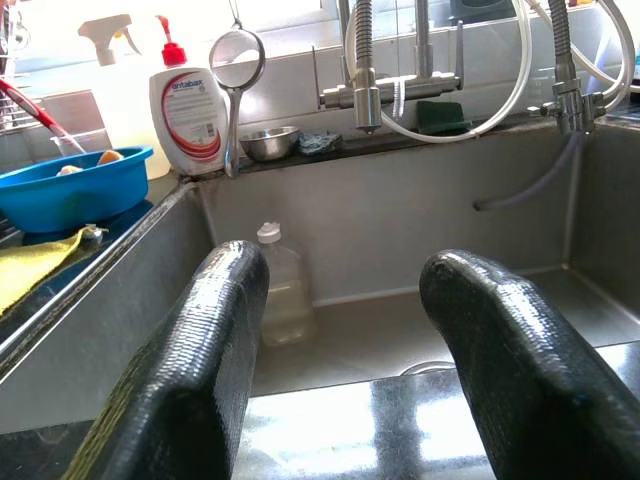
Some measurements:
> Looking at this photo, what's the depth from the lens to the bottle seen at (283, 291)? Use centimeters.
roughly 53.2 cm
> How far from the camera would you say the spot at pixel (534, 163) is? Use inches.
roughly 21.3 in
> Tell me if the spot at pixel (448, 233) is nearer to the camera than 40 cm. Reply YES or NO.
NO
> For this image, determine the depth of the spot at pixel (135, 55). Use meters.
roughly 0.517 m
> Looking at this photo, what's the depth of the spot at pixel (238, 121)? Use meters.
roughly 0.544 m
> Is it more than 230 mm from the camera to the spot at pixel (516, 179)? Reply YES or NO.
YES
